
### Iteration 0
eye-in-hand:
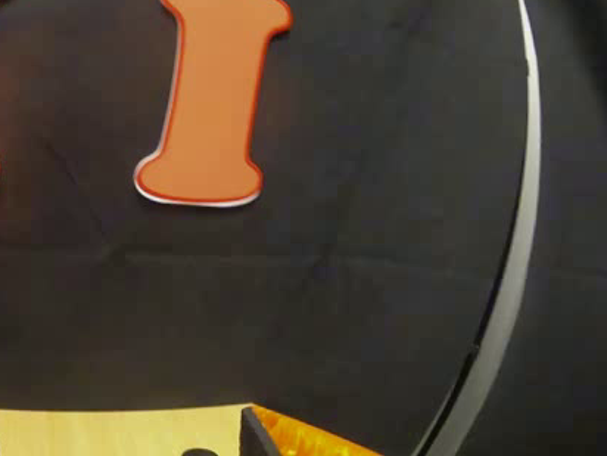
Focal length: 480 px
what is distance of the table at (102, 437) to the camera 0.571 meters

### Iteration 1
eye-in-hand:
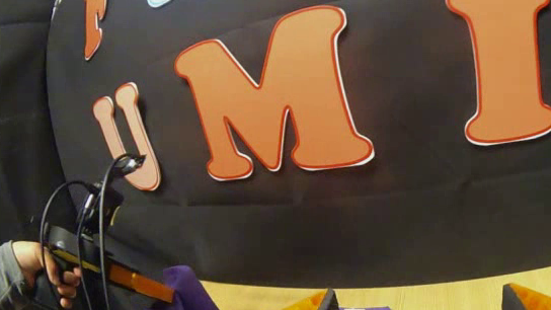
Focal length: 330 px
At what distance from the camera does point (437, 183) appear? 0.517 meters
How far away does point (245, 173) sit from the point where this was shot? 0.661 meters
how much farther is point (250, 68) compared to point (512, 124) 0.155 meters
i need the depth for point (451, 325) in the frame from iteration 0 0.798 meters

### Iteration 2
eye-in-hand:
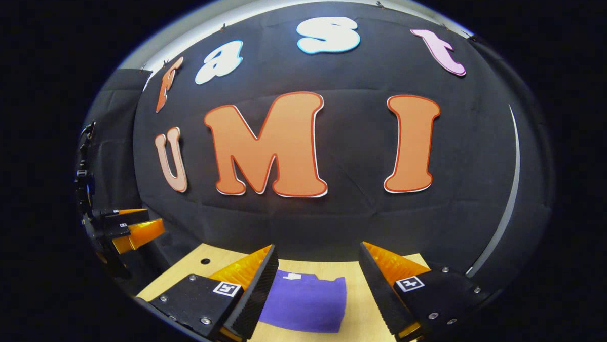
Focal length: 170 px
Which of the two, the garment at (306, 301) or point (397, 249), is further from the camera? Point (397, 249)
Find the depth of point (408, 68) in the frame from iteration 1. 0.454 meters
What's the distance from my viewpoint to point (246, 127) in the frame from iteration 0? 0.556 meters
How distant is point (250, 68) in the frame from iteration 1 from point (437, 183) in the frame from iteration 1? 0.408 meters
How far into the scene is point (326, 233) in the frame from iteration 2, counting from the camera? 0.498 meters
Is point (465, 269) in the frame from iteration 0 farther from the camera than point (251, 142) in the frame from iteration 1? Yes
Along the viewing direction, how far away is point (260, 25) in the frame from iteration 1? 0.539 meters
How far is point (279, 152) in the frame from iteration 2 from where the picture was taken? 0.417 meters
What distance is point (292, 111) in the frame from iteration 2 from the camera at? 0.383 meters
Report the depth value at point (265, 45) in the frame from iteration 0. 0.534 meters
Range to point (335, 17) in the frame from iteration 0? 0.573 meters
